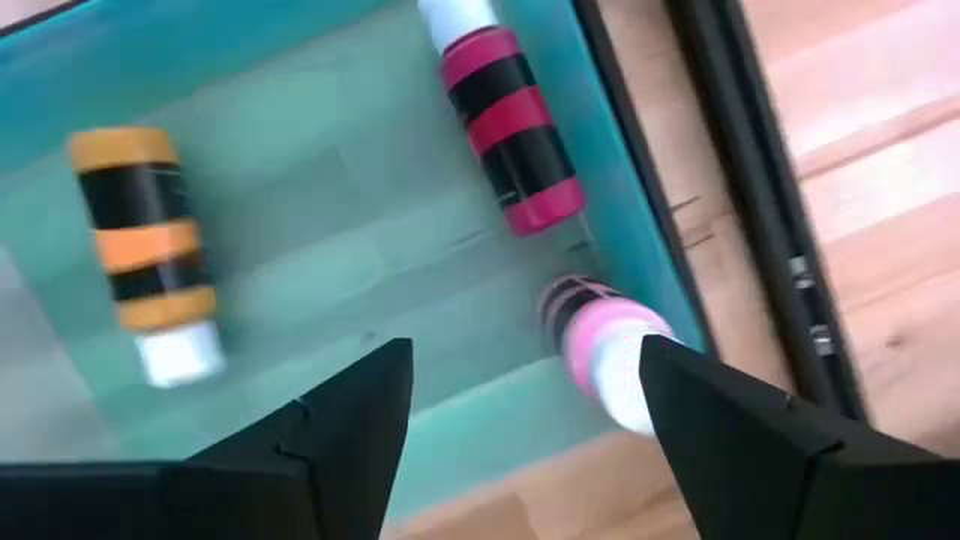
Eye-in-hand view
Looking at the image, is the orange-and-black bottle at (143, 246) to the left or to the right of the gripper's fingertips?
Answer: left
Farther from the gripper's fingertips: the pink bottle at (602, 338) or the magenta bottle at (510, 128)?
Answer: the magenta bottle
As seen in the frame, should the orange-and-black bottle at (143, 246) be carried up or down to reach the pink bottle at (602, 338)?
Answer: down
